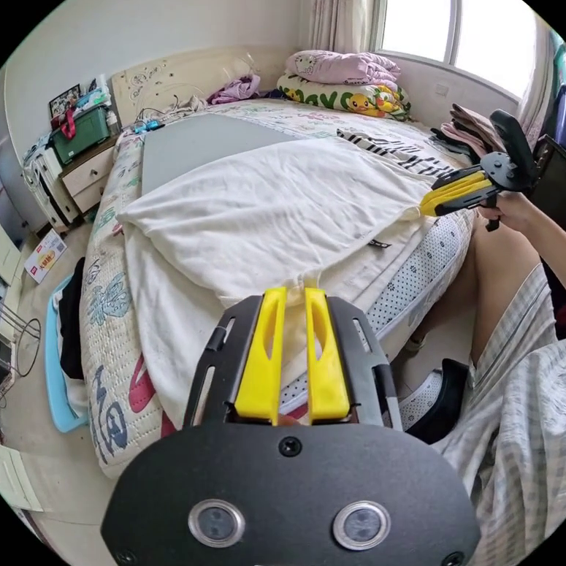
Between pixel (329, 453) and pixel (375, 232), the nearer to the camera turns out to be pixel (329, 453).
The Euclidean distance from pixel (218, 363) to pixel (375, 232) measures 22.7 centimeters.
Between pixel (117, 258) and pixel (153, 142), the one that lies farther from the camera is pixel (153, 142).
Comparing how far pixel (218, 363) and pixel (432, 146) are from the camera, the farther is pixel (432, 146).
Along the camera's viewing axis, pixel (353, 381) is 6.6 centimeters out.
